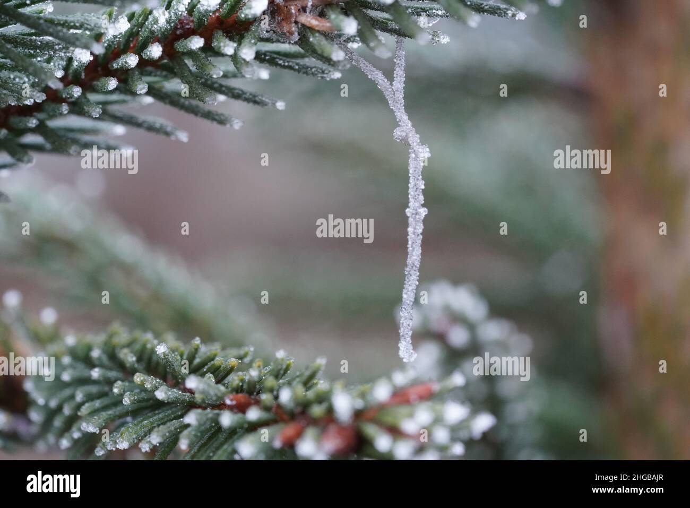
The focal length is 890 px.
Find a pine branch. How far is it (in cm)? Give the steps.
Position in the image: (235, 406)
Edge pixels: (25, 385), (487, 427)
Apparent span = √((487 - 25)² + (427 - 385)²) = 464 px
Real span ≈ 7.8 cm
Distance from the camera = focal length × real span / apparent span = 890 × 7.8 / 464 = 15.0 cm
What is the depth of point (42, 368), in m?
0.187
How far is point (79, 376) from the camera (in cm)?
17.7
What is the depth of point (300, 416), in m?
0.142
